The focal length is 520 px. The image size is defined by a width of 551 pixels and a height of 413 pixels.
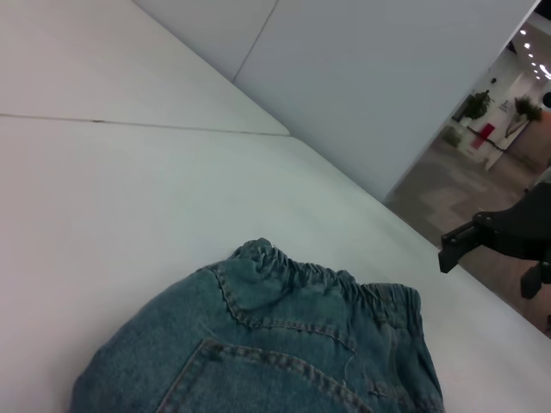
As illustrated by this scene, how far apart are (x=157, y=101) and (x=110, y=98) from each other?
0.091m

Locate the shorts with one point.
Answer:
[275,353]

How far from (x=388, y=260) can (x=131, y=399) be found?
0.483 metres

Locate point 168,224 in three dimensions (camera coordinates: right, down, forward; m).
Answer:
(-0.090, 0.013, 0.466)

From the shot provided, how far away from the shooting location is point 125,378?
0.271 meters

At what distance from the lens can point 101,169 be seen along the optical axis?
484mm

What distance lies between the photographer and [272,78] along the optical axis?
3.331 feet

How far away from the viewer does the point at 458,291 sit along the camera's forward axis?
732 millimetres

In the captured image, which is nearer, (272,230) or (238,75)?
(272,230)

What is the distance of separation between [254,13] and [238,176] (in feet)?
1.638

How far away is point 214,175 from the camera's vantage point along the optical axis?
2.016 ft

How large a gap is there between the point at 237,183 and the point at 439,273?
1.089 ft

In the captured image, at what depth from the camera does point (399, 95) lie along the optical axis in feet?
2.937

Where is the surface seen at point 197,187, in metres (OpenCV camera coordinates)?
(-0.077, -0.024, 0.563)

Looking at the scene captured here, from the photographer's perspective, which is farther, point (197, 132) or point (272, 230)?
point (197, 132)

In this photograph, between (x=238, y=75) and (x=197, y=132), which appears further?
(x=238, y=75)

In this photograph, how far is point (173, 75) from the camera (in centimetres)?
86.5

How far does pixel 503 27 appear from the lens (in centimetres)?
80.5
